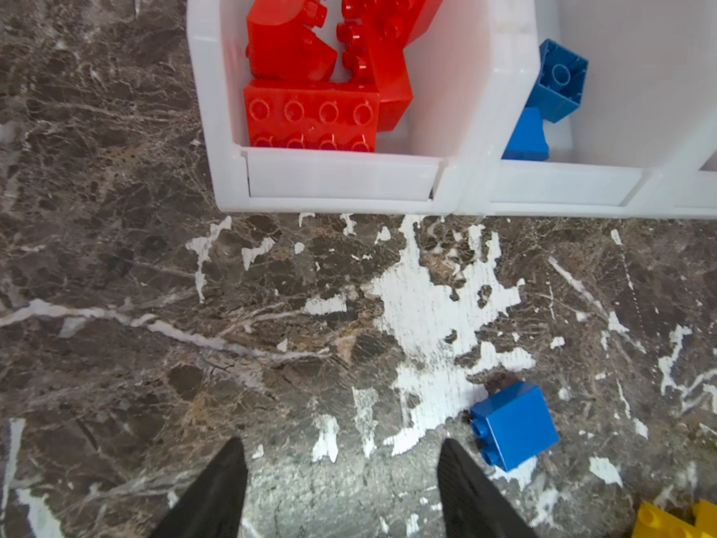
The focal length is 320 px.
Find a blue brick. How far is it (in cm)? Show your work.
Pixel: (512, 420)
Endpoints: (482, 443), (547, 408)
Size in the image = √((547 - 482)² + (443 - 408)²) = 74 px
Physical size ≈ 4.2 cm
Distance = focal length · physical size / size in the image = 320 · 4.2 / 74 = 18.2 cm
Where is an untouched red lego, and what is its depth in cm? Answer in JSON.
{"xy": [401, 11], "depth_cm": 14.7}
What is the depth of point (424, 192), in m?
0.160
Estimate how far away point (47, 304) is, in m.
0.157
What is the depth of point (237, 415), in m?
0.169
